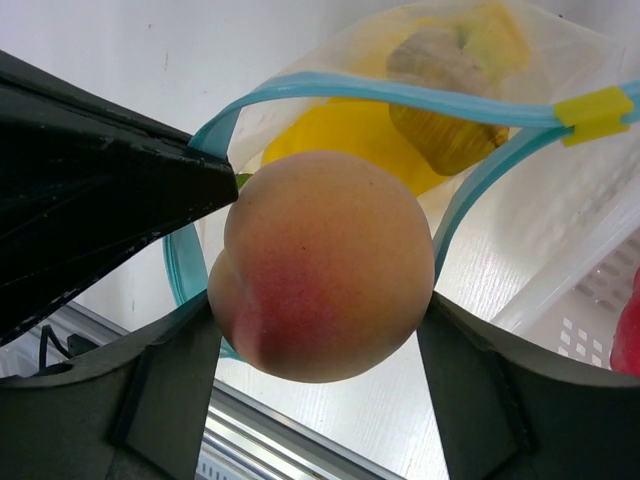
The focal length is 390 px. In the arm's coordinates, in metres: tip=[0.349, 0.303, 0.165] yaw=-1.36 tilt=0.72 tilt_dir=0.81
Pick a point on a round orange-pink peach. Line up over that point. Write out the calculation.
Round orange-pink peach: pixel (325, 264)
Where the gripper would land: (319, 295)
Offset right in the picture ~ 0.020 m
Offset up in the picture ~ 0.025 m
Picture right, in the arm's axes = (cos(yaw), sin(yaw)) = (cos(-1.36), sin(-1.36)) = (0.209, -0.978)
Picture up, in the arm's axes = (-sin(yaw), cos(yaw)) = (0.978, 0.209)
Move = offset right * picture right + offset up * picture up = 0.020 * (0.209, -0.978) + 0.025 * (0.978, 0.209) = (0.029, -0.014) m
Target = tip + move = (0.349, 0.303) + (0.029, -0.014) = (0.378, 0.289) m
Length of the move = sqrt(0.029**2 + (-0.014)**2) = 0.032 m
Lined up to begin with (within 0.02 m)? 0.032 >= 0.02, so no
